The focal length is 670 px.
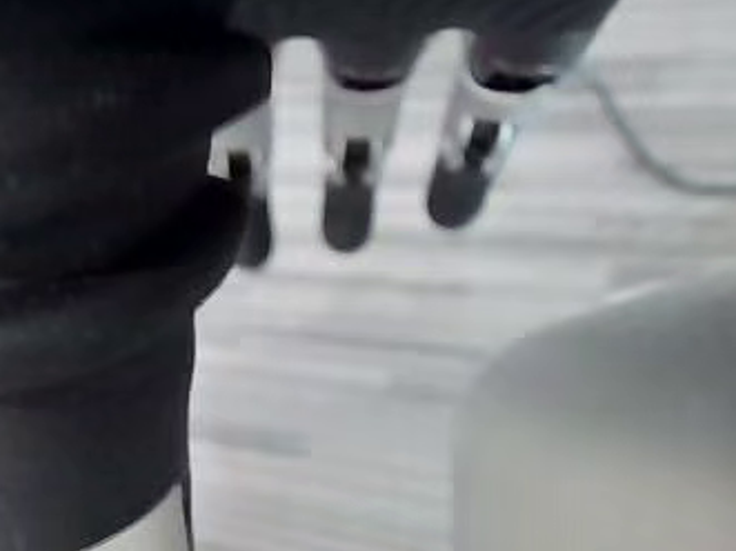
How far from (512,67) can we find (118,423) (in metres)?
0.083

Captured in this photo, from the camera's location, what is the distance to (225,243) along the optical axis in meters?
0.061

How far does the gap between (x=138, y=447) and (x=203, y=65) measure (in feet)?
0.114

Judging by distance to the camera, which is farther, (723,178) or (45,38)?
(723,178)

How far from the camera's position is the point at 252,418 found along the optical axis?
1.922 feet

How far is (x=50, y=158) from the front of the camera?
43 mm

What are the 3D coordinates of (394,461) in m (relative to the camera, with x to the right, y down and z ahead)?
(0.021, 0.151, 0.539)

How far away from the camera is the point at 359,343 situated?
579 millimetres

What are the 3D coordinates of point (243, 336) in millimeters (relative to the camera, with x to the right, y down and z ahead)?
(-114, 56, 603)

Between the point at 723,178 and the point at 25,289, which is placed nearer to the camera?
the point at 25,289

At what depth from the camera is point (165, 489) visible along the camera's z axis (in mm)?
67

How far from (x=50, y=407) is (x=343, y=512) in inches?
20.91

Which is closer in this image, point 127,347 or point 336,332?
point 127,347

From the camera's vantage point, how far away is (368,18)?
0.086 metres

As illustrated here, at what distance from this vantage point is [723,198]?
545mm

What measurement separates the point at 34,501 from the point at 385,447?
510 millimetres

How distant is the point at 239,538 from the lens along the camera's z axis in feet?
1.854

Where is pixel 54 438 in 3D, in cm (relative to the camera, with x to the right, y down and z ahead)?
(-2.6, 1.4, 5.3)

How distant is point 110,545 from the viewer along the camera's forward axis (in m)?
0.062

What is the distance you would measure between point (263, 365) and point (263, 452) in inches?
3.03

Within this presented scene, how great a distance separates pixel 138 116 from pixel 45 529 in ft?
0.126
